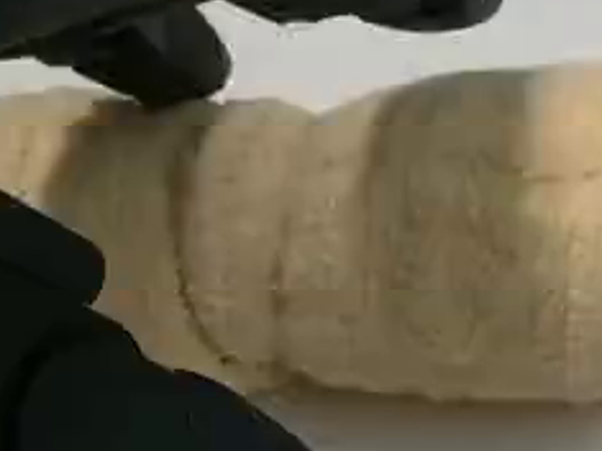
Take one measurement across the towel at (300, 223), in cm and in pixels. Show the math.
Real size ≈ 5.4 cm
Edge pixels: (296, 104), (307, 389)
Size in the image = √((307 − 296)² + (389 − 104)²) = 285 px
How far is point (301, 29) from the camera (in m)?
0.30
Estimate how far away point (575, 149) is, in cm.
16.6
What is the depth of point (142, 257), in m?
0.18
